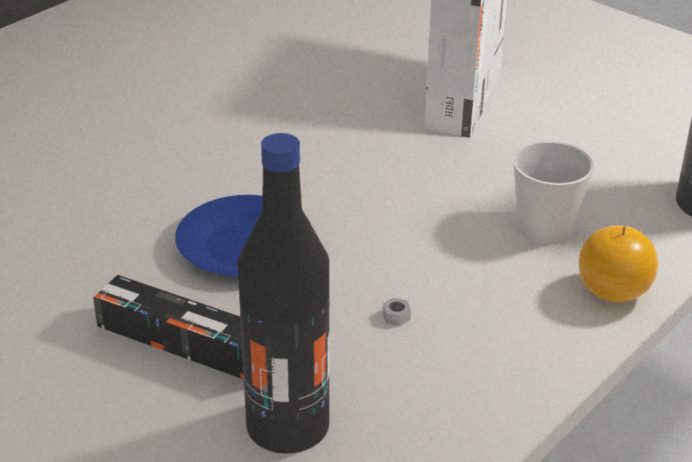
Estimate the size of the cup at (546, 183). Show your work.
Physical size ≈ 11.1 cm
Opposite edges: (528, 238), (560, 142)
Apparent size = √((560 - 528)² + (238 - 142)²) = 101 px
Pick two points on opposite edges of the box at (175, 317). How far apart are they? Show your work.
Physical size ≈ 5.5 cm
Opposite edges: (163, 350), (183, 297)
Apparent size = √((183 - 163)² + (350 - 297)²) = 57 px
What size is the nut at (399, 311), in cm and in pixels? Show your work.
Physical size ≈ 2.7 cm
Opposite edges: (383, 311), (410, 311)
Apparent size = 410 - 383 = 27 px
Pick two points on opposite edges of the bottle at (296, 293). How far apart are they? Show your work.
Physical size ≈ 7.4 cm
Opposite edges: (239, 293), (329, 293)
Apparent size = 329 - 239 = 90 px
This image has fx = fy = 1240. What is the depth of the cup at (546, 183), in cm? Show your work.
Depth = focal length · physical size / apparent size = 1240 · 11.1 / 101 = 136.3 cm
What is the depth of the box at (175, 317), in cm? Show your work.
Depth = focal length · physical size / apparent size = 1240 · 5.5 / 57 = 119.6 cm
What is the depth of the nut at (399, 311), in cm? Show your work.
Depth = focal length · physical size / apparent size = 1240 · 2.7 / 27 = 124.0 cm
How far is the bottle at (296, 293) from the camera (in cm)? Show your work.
Depth = focal length · physical size / apparent size = 1240 · 7.4 / 90 = 102.0 cm
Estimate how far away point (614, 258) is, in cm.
123.3
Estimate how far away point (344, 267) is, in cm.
132.1
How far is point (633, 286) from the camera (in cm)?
123.7
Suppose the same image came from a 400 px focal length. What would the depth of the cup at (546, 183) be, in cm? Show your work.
Depth = focal length · physical size / apparent size = 400 · 11.1 / 101 = 44.0 cm
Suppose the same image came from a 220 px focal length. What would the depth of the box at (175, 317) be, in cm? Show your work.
Depth = focal length · physical size / apparent size = 220 · 5.5 / 57 = 21.2 cm
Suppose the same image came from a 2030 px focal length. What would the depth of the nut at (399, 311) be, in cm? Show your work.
Depth = focal length · physical size / apparent size = 2030 · 2.7 / 27 = 203.0 cm
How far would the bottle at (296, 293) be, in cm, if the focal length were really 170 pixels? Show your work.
Depth = focal length · physical size / apparent size = 170 · 7.4 / 90 = 14.0 cm
